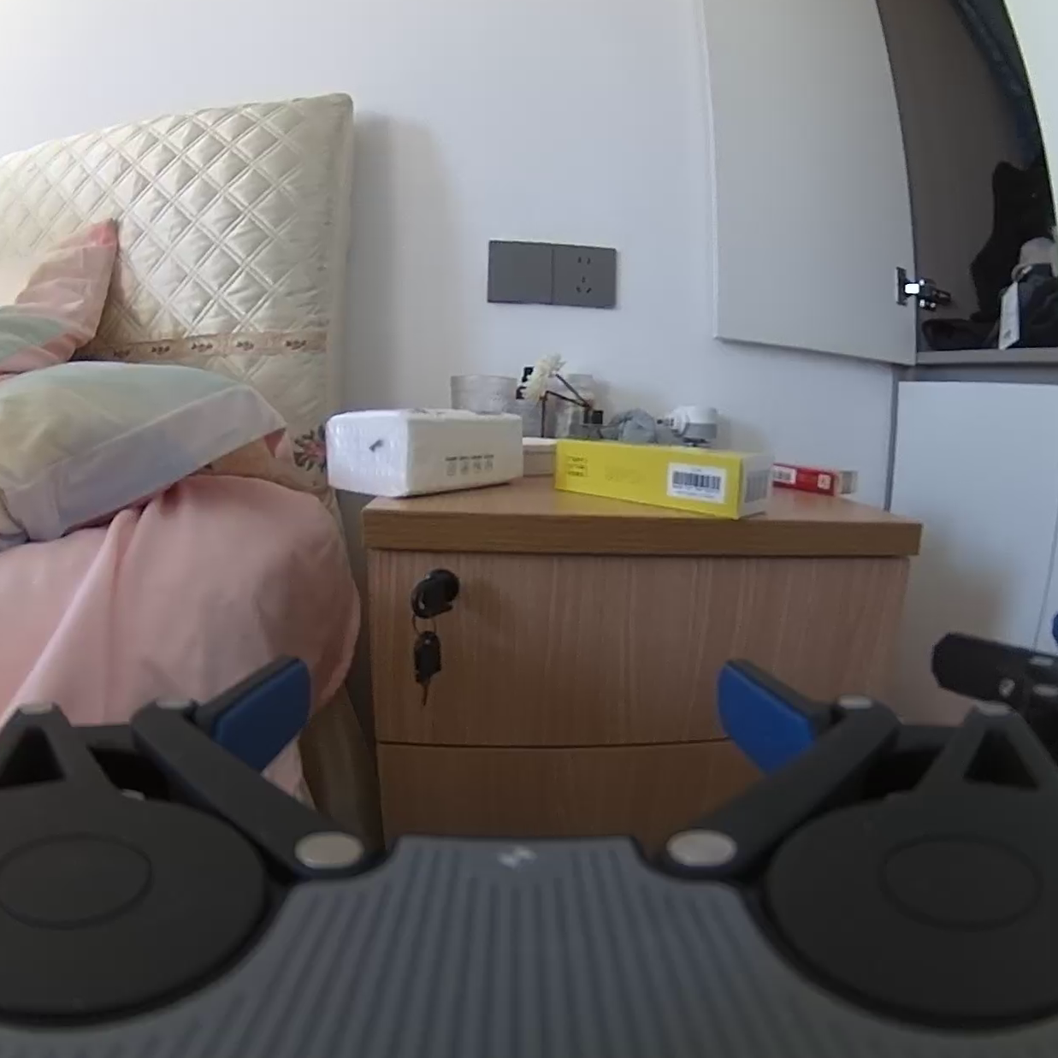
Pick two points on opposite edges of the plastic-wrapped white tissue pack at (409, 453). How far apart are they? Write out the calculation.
True span ≈ 15.7 cm
Opposite edges: (327, 453), (522, 453)
Apparent span = 522 - 327 = 195 px
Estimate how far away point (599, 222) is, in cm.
79.4
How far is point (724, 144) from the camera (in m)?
0.76
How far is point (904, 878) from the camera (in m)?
0.05
